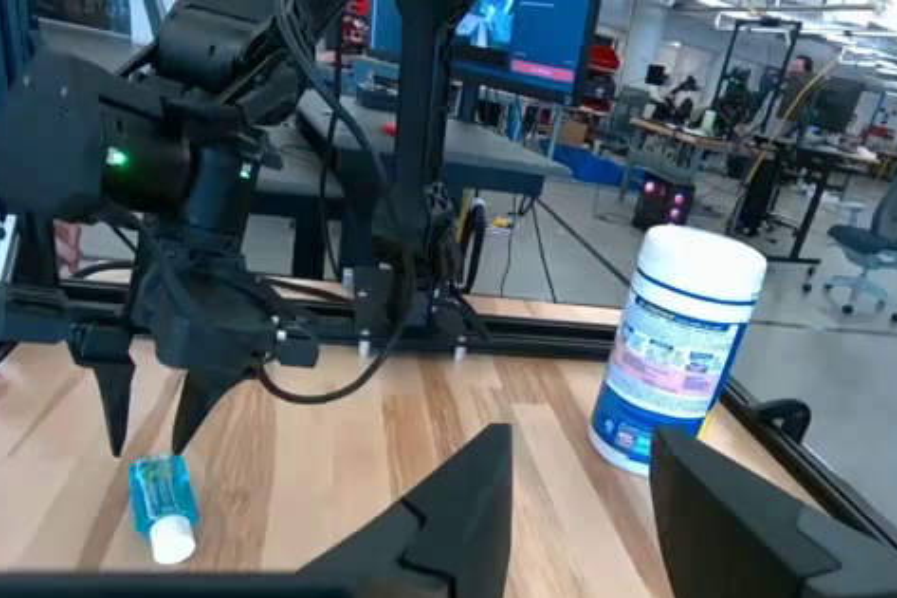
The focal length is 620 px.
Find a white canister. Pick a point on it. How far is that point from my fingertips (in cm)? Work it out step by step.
Where the fingertips would meet: at (582, 449), depth ≈ 10.9 cm
White canister: at (698, 278), depth ≈ 49.5 cm
Ahead = object depth - fingertip depth = 49.5 - 10.9 = 38.6 cm
Right of the fingertips ≈ 13.1 cm
Down from the fingertips ≈ -7.2 cm
Total distance = √(ahead² + right² + down²) = √(38.6² + 13.1² + (-7.2)²) = 41.4 cm
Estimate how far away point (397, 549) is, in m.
0.064
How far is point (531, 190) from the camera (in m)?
1.216
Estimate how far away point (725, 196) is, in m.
5.481
